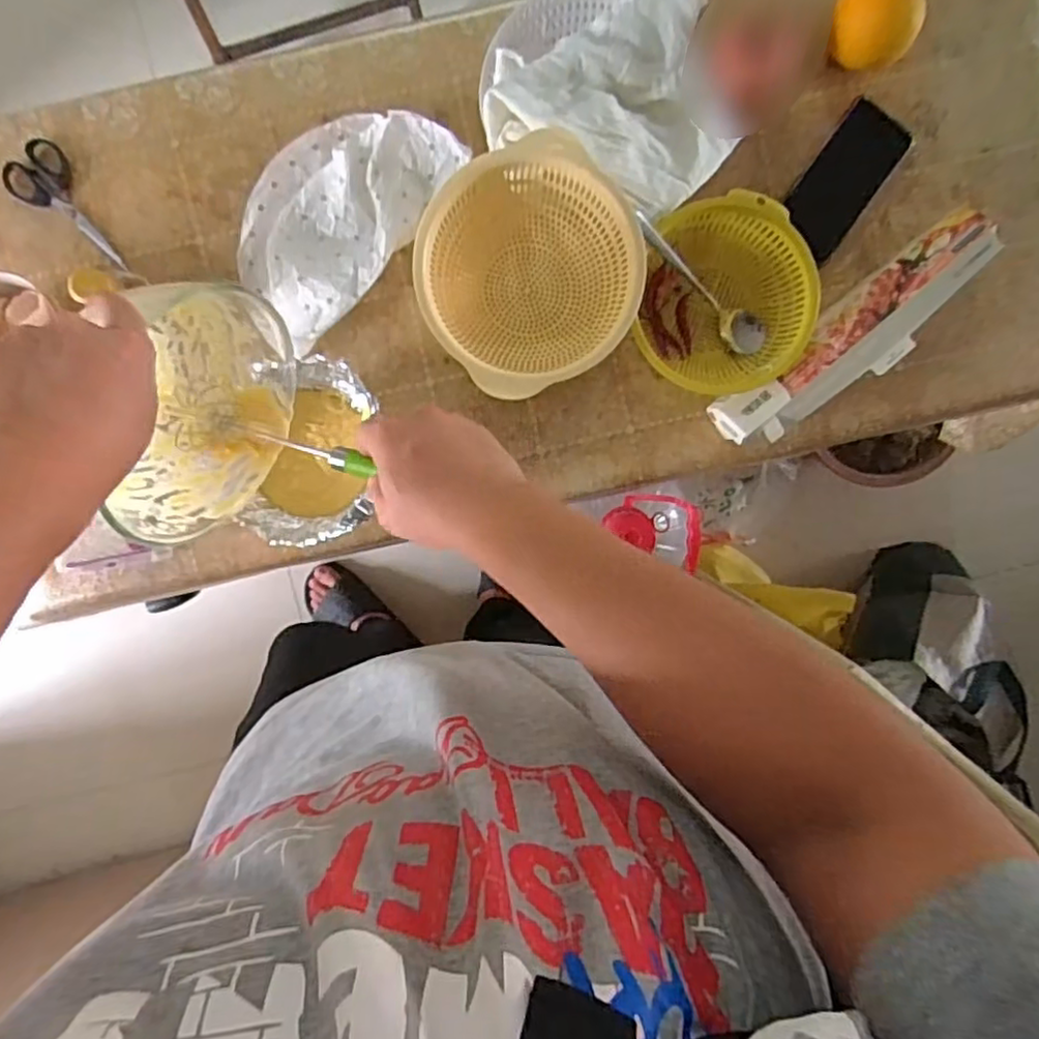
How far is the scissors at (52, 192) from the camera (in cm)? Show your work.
Edges: (16, 160), (127, 275)
Physical span across the line of sight ≈ 16.6 cm
Apparent span = √((127 − 16)² + (275 − 160)²) = 160 px
Focal length ≈ 680 px
Distance = focal length × physical span ÷ apparent span = 680 × 16.6 ÷ 160 = 70.6 cm
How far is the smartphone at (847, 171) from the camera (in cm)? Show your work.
Edges: (892, 117), (803, 238)
Physical span across the line of sight ≈ 15.8 cm
Apparent span = √((892 − 803)² + (238 − 117)²) = 150 px
Distance = focal length × physical span ÷ apparent span = 680 × 15.8 ÷ 150 = 71.6 cm
